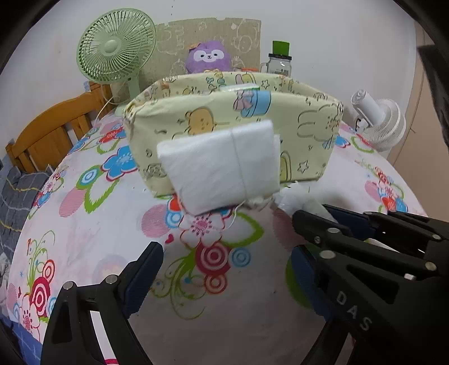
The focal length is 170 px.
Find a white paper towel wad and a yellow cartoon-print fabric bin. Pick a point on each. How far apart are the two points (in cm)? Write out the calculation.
White paper towel wad: pixel (225, 168), depth ≈ 12.3 cm
Yellow cartoon-print fabric bin: pixel (186, 104), depth ≈ 10.5 cm
Gap in the image plane ≈ 5.1 cm
Depth gap = 12.3 - 10.5 = 1.8 cm
Total distance = √(gap in the image plane² + depth gap²) = √(5.1² + 1.8²) = 5.4 cm
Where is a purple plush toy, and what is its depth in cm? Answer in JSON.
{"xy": [211, 55], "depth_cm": 38.7}
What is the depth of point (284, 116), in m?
0.122
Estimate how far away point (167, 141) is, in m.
0.119
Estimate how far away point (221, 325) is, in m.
0.095
